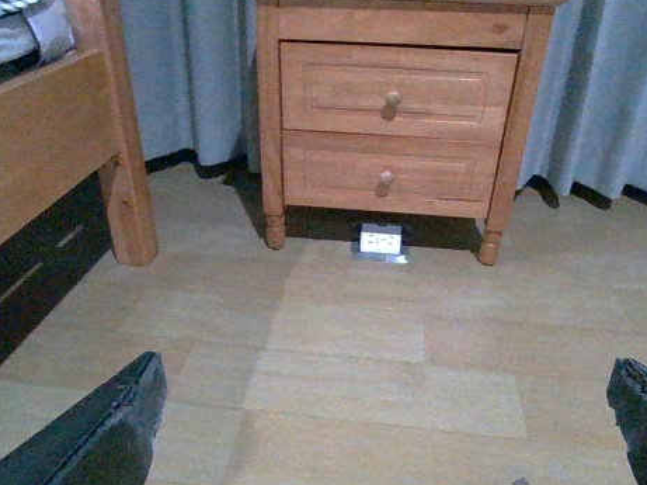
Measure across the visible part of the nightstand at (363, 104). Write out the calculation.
True span ≈ 44.2 cm
Endpoints: (260, 97), (530, 117)
Apparent span = √((530 − 260)² + (117 − 97)²) = 271 px
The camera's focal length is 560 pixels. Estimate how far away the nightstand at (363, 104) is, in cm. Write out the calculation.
Distance from the camera = focal length × true span ÷ apparent span = 560 × 44.2 ÷ 271 = 91.3 cm
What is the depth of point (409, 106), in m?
0.918
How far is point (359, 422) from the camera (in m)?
0.748
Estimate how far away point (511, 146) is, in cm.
92.5
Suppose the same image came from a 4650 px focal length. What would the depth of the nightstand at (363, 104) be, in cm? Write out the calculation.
Distance from the camera = focal length × true span ÷ apparent span = 4650 × 44.2 ÷ 271 = 758.4 cm
